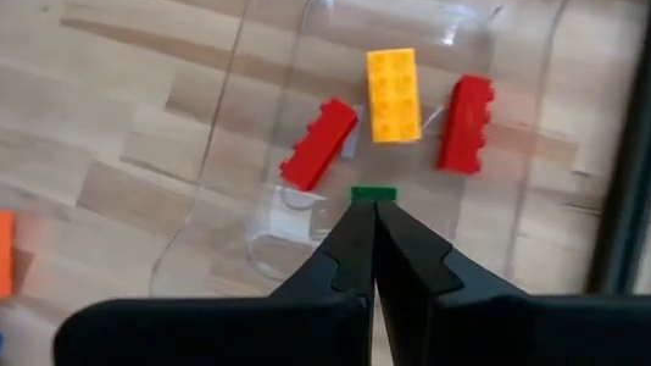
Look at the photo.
Roughly how long would you say the red block at (316, 148) is? Answer: 64 mm
width of the red block at (316, 148)? Answer: 23 mm
Is the yellow two-by-four brick small enough across to fit a 20 mm opening? Answer: No
